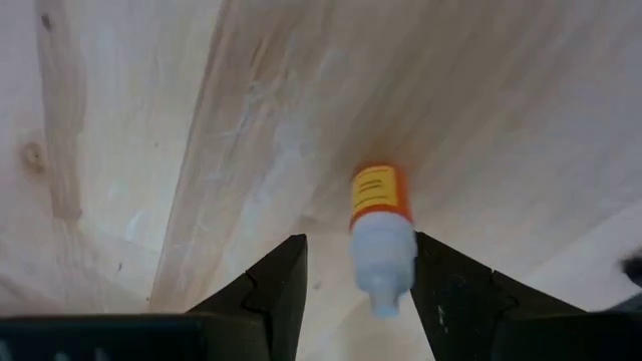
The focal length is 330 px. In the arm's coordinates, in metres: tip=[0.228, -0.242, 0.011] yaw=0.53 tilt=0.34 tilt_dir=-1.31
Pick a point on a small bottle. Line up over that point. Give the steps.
Small bottle: at (384, 245)
Where the gripper would land: (354, 208)
Error right in the image: about 0.008 m
Error up in the image: about 0.015 m, after correcting for the viewing angle (in raw pixels, the point is below the landing spot)
Image right, in the arm's axes = (cos(yaw), sin(yaw)) = (cos(0.53), sin(0.53)) = (0.863, 0.506)
Image up, in the arm's axes = (-sin(yaw), cos(yaw)) = (-0.506, 0.863)
Move = error right * image right + error up * image up = 0.008 * (0.863, 0.506) + 0.015 * (-0.506, 0.863) = (-0.001, 0.017) m
New position = tip + move = (0.228, -0.242) + (-0.001, 0.017) = (0.227, -0.225) m
Length of the move = sqrt((-0.001)^2 + 0.017^2) = 0.017 m
Lined up before the move (within 0.02 m)? 0.017 < 0.02, so yes
